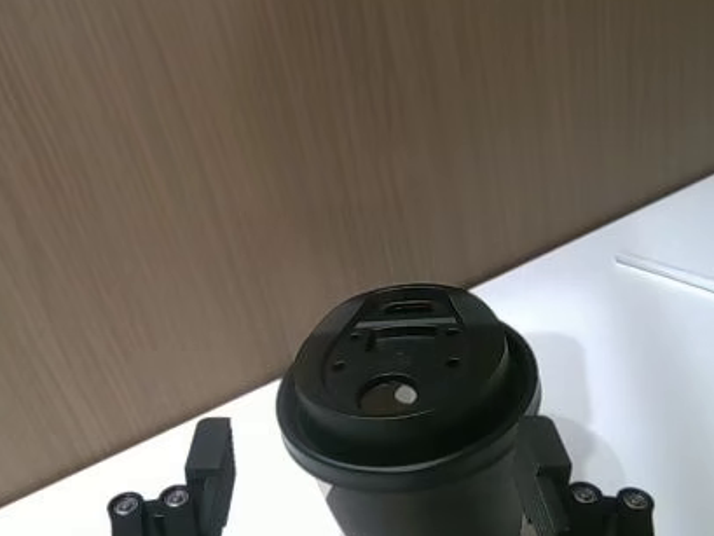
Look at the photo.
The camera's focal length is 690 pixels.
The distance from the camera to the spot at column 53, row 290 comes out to 338 millimetres.
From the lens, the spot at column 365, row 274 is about 421 millimetres away.
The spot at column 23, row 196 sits 317 millimetres from the camera.
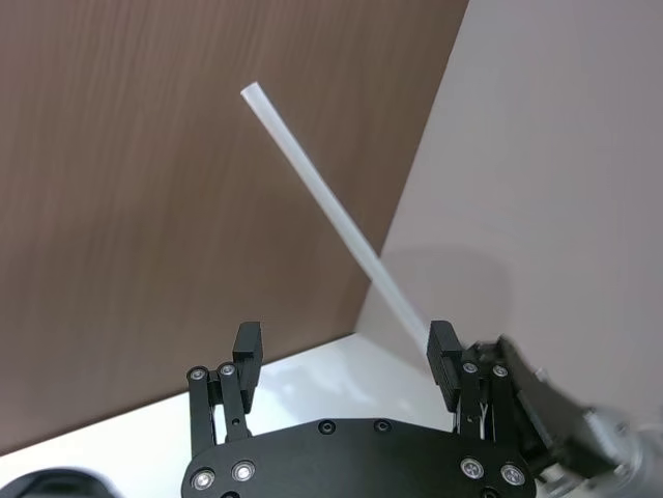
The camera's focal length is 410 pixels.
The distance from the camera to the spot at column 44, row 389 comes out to 372 millimetres.
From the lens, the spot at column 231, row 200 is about 469 millimetres away.
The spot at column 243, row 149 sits 454 millimetres from the camera.
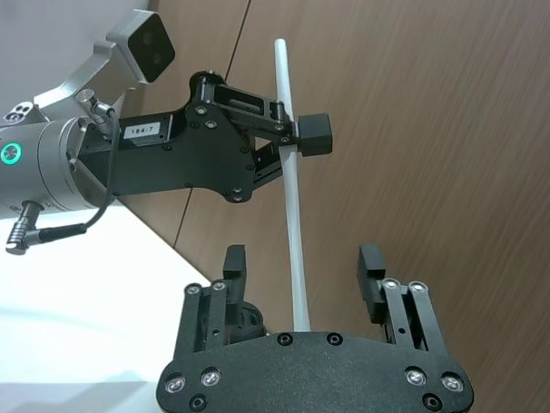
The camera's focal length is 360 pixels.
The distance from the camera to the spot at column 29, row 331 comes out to 416 millimetres.
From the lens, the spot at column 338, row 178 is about 502 millimetres away.
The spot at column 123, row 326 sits 482 millimetres from the camera.
